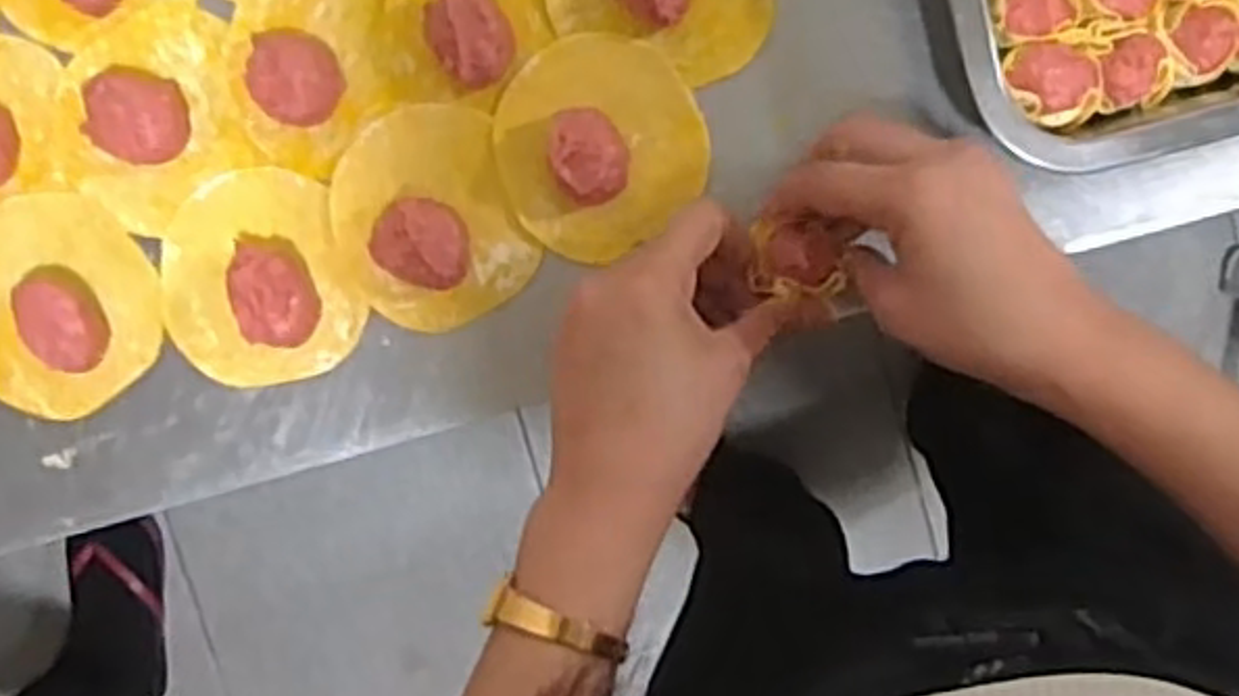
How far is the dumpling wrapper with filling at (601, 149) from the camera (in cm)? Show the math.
Opposite edges: (600, 33), (600, 266)
Actual size ≈ 9.0 cm
Apparent size = 266 - 33 = 233 px
Focal length ≈ 1200 px
Distance from the camera = focal length × actual size / apparent size = 1200 × 9.0 / 233 = 46.4 cm
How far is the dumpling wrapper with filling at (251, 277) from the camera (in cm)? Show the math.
Opposite edges: (263, 166), (263, 388)
Actual size ≈ 8.7 cm
Apparent size = 388 - 166 = 222 px
Distance from the camera = focal length × actual size / apparent size = 1200 × 8.7 / 222 = 47.0 cm
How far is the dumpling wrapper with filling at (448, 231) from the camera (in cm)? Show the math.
Opposite edges: (386, 113), (468, 323)
Actual size ≈ 8.7 cm
Apparent size = √((468 - 386)² + (323 - 113)²) = 225 px
Distance from the camera = focal length × actual size / apparent size = 1200 × 8.7 / 225 = 46.4 cm
